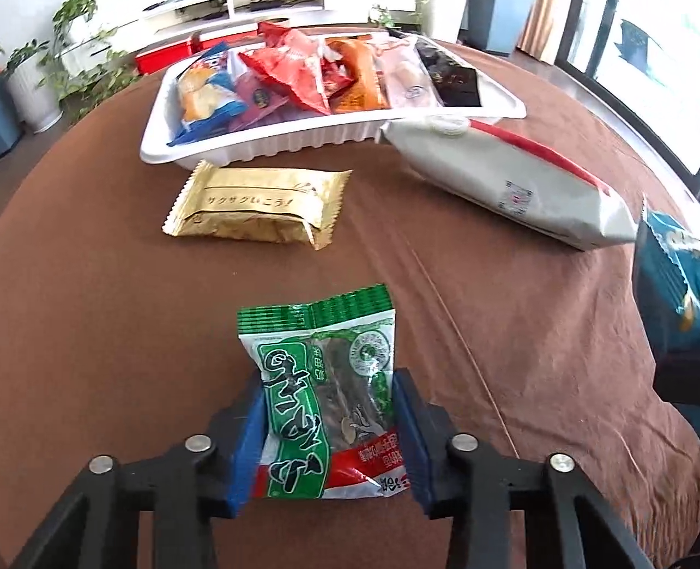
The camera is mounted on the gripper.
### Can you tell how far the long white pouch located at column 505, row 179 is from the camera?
16.1 cm

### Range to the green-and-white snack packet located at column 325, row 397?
9.8 cm

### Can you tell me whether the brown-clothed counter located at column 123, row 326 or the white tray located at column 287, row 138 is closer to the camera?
the brown-clothed counter

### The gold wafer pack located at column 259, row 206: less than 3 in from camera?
no

